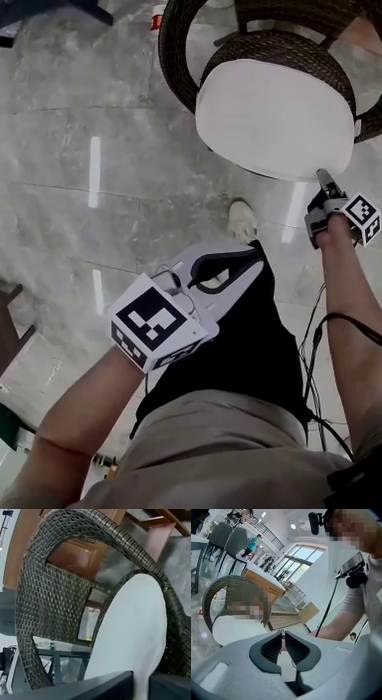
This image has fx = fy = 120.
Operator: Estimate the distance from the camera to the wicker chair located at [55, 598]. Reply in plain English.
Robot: Depth: 18.0 inches.
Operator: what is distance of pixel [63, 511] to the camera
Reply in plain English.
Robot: I'd estimate 8.6 inches.
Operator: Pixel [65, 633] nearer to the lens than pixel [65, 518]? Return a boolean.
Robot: false
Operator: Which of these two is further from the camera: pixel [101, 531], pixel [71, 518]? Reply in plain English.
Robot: The farther one is pixel [71, 518].
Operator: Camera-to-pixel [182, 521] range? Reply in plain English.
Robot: I'd say 23.0 inches.
